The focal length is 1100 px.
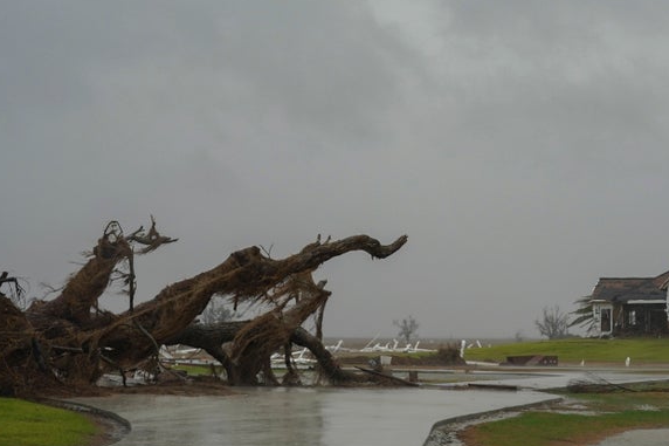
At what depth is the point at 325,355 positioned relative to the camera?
2917cm

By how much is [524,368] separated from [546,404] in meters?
26.8

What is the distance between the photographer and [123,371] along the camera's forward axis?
26.2 meters

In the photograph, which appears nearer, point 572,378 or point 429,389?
point 429,389

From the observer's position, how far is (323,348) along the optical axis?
2917 centimetres

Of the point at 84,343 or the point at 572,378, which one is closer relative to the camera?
the point at 84,343

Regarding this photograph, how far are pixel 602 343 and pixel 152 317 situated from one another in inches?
2120

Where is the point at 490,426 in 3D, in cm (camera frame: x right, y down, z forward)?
(251, 327, 1767)

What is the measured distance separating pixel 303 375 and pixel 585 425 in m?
18.7

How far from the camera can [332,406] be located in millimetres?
19889

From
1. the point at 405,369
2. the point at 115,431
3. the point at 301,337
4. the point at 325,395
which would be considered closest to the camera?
the point at 115,431

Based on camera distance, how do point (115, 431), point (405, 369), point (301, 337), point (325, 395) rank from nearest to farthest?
point (115, 431), point (325, 395), point (301, 337), point (405, 369)

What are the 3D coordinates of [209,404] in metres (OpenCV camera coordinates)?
(-2.26, 3.31, 20.50)

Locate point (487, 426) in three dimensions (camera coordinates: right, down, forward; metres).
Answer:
(2.45, 3.27, 17.66)

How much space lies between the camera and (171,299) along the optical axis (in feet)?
86.6

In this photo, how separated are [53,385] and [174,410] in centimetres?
576

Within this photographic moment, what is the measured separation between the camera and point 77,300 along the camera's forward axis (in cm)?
2748

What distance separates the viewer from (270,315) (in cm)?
2778

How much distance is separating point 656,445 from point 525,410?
233 inches

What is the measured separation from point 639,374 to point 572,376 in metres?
6.60

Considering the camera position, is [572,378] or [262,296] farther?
[572,378]

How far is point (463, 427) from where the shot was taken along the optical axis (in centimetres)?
1758

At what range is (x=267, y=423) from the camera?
16.2 meters
